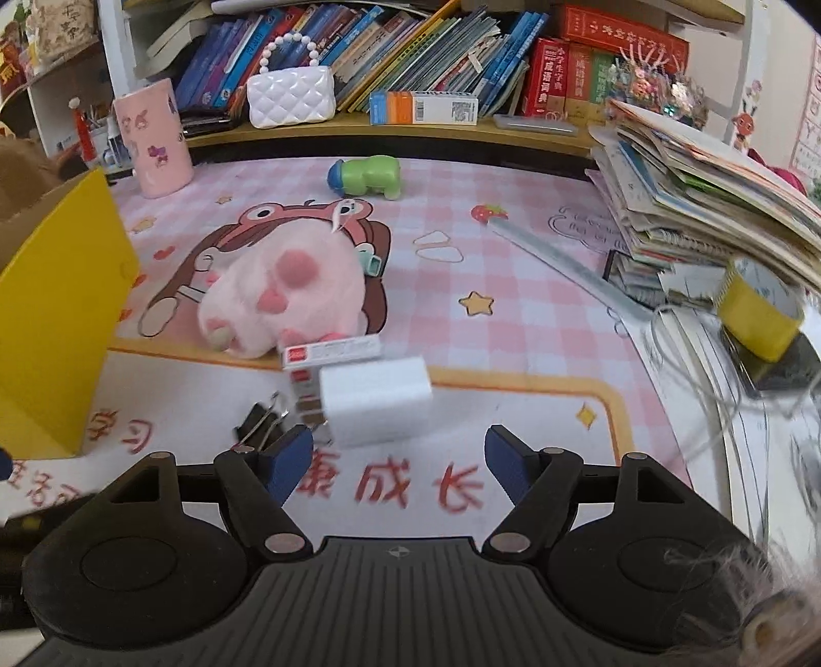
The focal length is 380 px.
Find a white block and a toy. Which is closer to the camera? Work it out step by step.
White block: at (374, 401), depth ≈ 17.3 cm
Toy: at (377, 172), depth ≈ 36.8 cm
Depths: 17.3 < 36.8
Answer: white block
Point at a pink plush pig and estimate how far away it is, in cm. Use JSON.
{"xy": [297, 288], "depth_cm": 20.1}
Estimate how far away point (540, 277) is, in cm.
30.1
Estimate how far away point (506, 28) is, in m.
0.404
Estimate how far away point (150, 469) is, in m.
0.072
